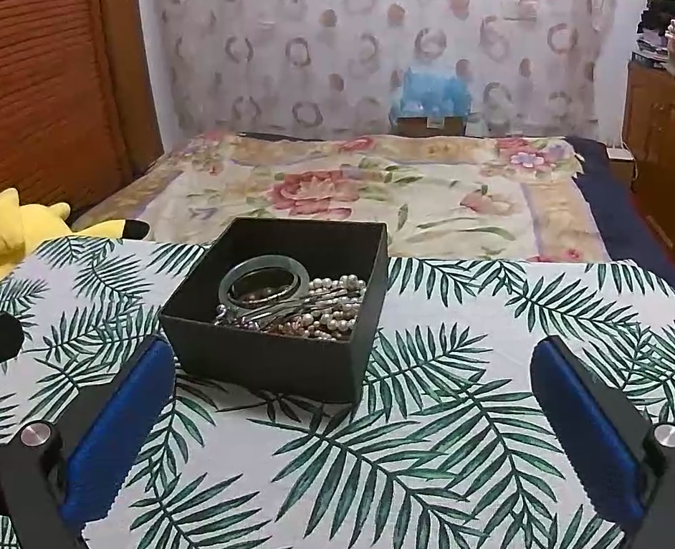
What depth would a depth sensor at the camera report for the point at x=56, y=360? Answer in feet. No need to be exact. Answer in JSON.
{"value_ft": 1}
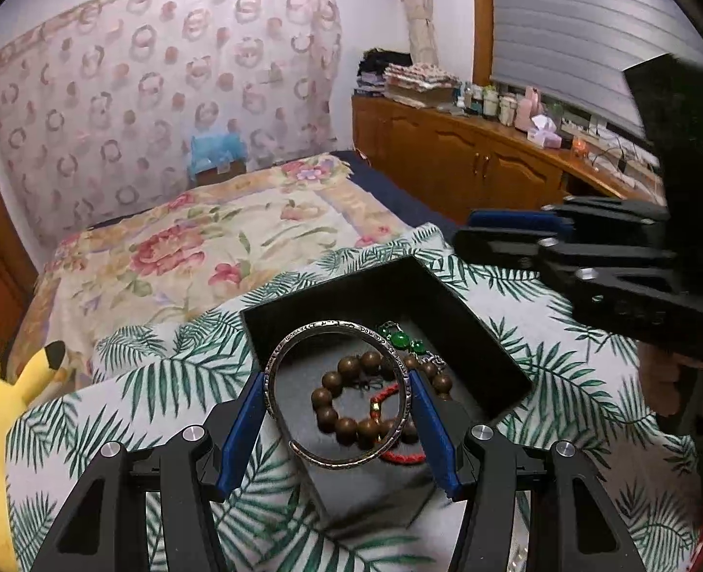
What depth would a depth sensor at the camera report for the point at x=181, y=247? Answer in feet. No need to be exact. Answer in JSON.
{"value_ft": 3}
